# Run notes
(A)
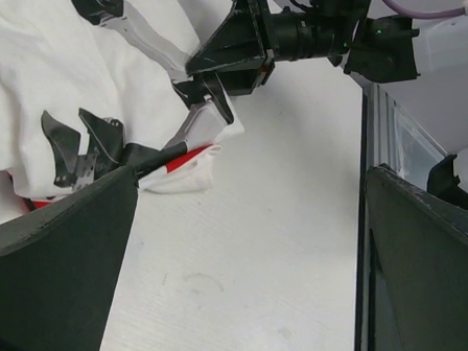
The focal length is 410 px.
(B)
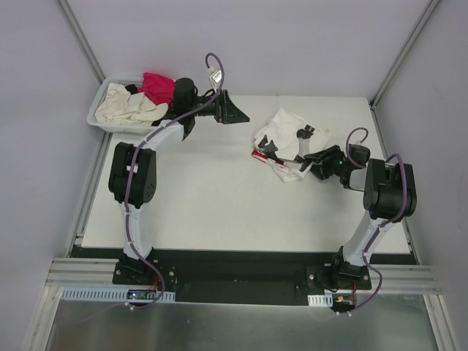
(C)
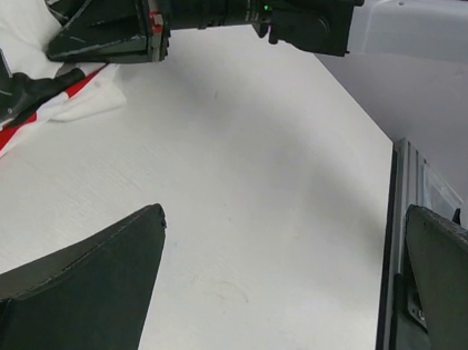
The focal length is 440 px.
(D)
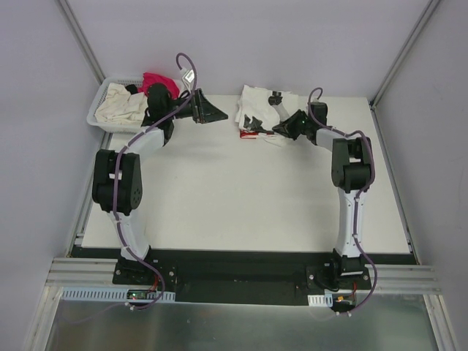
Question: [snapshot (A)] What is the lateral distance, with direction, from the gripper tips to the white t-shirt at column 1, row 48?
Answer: Left: 17.9 cm.

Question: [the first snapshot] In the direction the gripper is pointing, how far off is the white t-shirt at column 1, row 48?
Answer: 14.5 cm.

